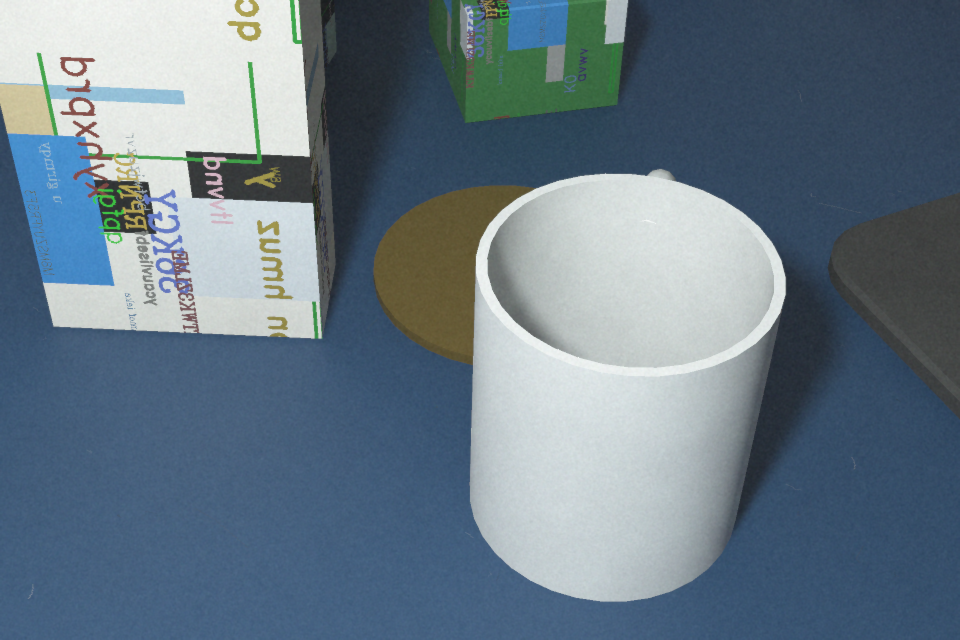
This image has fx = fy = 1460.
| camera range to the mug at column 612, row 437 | 37.4 centimeters |
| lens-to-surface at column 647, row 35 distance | 64.4 centimeters |
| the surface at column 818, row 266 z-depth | 53.2 centimeters |
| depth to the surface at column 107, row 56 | 42.3 centimeters |
